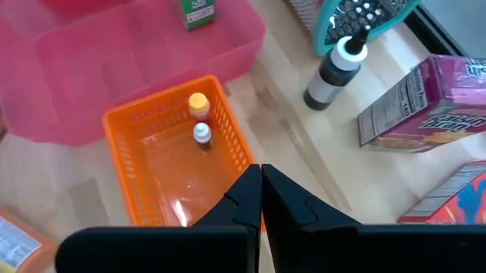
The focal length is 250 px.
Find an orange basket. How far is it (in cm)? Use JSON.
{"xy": [176, 177], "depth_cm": 26.4}
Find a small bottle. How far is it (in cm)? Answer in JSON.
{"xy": [339, 67], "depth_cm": 22.1}
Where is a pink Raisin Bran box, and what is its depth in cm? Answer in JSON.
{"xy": [429, 112], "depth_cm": 18.5}
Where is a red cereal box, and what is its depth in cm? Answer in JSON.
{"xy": [452, 205], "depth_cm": 22.6}
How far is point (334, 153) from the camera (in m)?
0.282
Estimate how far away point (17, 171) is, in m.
0.260
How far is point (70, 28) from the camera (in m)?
0.320
